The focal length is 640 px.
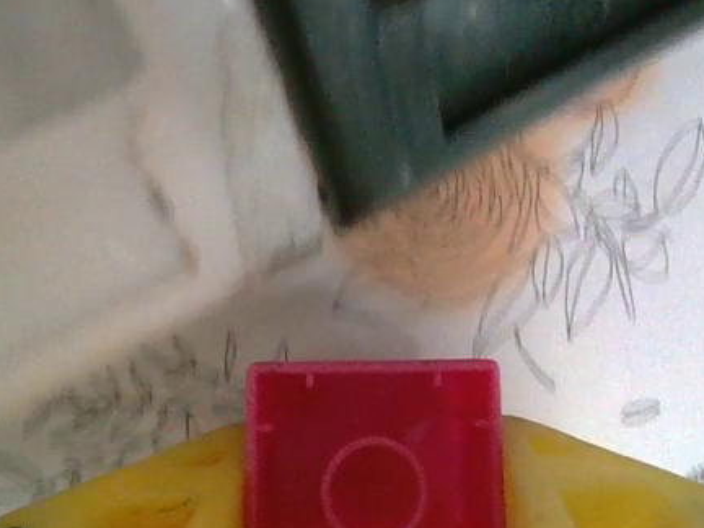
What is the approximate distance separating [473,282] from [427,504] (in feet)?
0.131

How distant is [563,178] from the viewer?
114 millimetres

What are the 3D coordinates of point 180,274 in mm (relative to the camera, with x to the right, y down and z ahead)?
(-28, 2, 103)

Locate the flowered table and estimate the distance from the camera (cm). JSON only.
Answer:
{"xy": [685, 320], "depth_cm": 11.3}

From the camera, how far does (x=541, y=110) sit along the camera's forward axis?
8.3cm

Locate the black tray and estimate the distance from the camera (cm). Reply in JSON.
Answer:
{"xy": [375, 43], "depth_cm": 6.5}

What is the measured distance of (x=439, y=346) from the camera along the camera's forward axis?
0.351 ft

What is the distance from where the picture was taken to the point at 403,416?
0.083 m

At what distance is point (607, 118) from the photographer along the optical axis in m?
0.118

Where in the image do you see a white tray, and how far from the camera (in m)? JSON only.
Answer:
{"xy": [82, 271], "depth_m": 0.101}

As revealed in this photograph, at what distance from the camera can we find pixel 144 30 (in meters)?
0.109

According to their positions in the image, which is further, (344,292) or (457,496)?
(344,292)

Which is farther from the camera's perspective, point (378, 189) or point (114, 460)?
point (114, 460)

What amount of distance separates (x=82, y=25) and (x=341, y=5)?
68 mm

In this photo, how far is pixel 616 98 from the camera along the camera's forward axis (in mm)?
118

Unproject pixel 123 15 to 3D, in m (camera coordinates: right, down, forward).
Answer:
(-0.040, -0.043, 0.109)

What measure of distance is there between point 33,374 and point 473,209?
76 mm

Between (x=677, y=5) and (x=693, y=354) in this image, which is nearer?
(x=677, y=5)

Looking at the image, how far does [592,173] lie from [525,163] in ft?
0.043

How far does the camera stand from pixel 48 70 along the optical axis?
10.5 centimetres
